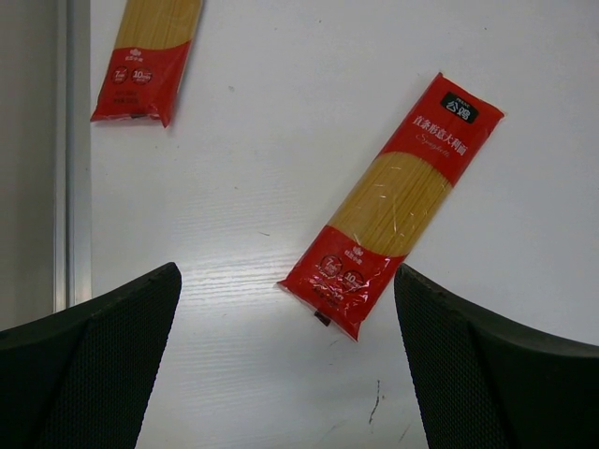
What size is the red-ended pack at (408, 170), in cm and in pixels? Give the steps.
Physical size ~ 28.0 cm
Edges: (315, 314), (462, 90)
Size in the image = sqrt((462 - 315)**2 + (314 - 90)**2) = 268 px
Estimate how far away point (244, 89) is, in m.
0.407
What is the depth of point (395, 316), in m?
0.364
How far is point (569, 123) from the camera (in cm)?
41.5
